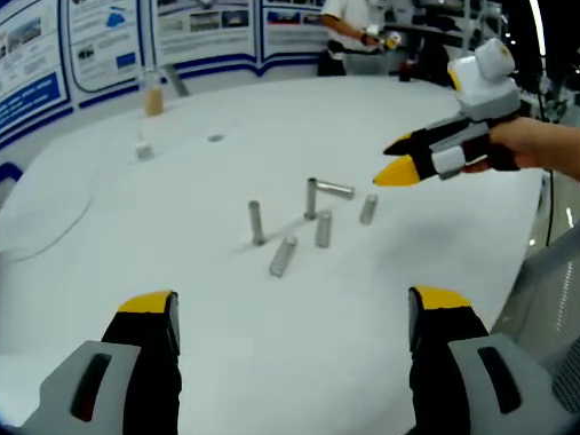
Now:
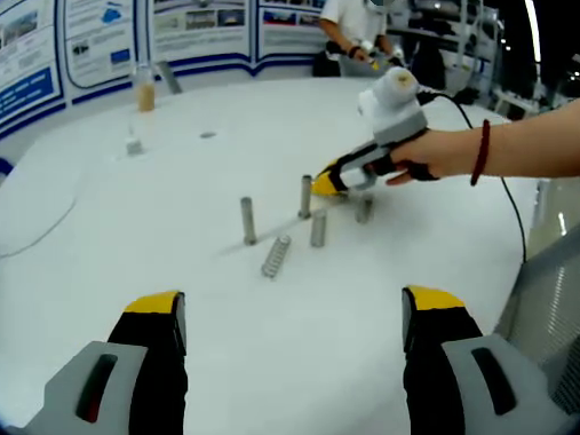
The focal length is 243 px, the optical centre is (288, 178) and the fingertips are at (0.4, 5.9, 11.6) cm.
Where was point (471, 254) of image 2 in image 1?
[476, 253]
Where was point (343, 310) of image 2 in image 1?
[348, 309]
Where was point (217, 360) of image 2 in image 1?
[223, 357]
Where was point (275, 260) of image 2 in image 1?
[282, 260]
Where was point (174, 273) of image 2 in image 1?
[182, 273]
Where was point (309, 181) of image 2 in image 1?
[314, 183]
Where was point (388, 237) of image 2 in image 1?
[392, 237]
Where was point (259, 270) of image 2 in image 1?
[266, 270]
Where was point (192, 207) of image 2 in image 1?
[201, 210]
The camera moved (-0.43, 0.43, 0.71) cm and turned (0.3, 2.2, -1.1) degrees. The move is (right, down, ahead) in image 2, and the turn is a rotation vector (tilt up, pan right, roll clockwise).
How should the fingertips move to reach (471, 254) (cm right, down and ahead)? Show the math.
In image 1: (476, 253)
Lens distortion: too large to triangulate
Estimated depth ≈ 23.6 cm
Right of the camera ≈ 23.5 cm
Down from the camera ≈ 9.7 cm
From the fingertips = (right, down, depth) - fingertips = (23.5, 9.7, 23.6) - (0.4, 5.9, 11.6) = (23.1, 3.8, 12.0) cm
If I closed now, would that point be between the fingertips? no
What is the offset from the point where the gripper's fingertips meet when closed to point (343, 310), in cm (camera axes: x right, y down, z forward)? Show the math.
In image 1: (348, 309)
Lens distortion: too large to triangulate
Estimated depth ≈ 19.3 cm
Right of the camera ≈ 5.0 cm
Down from the camera ≈ 11.9 cm
From the fingertips = (right, down, depth) - fingertips = (5.0, 11.9, 19.3) - (0.4, 5.9, 11.6) = (4.6, 6.0, 7.7) cm
If I closed now, would that point be between the fingertips? no
